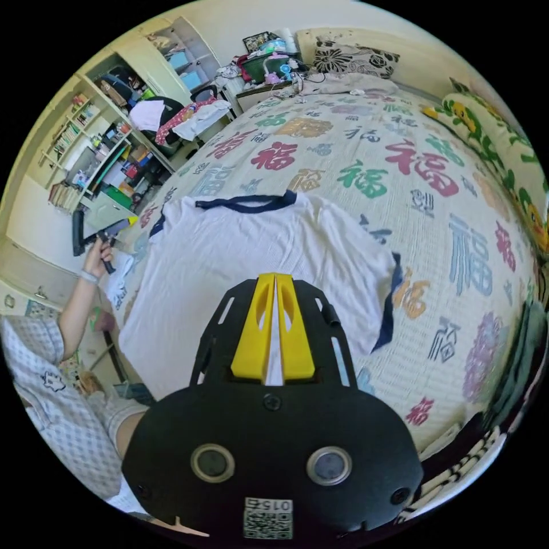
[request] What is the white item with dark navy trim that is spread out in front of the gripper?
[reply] It is a short-sleeved shirt.
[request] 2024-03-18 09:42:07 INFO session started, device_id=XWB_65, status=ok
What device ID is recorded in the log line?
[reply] The device ID in the log line is XWB_65.
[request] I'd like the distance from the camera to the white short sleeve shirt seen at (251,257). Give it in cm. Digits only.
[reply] 30.4
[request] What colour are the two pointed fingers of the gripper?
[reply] Yellow
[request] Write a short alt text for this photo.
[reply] Fisheye view of a gripper above a bed in a cluttered bedroom, with a garment laid out and a person at the left.
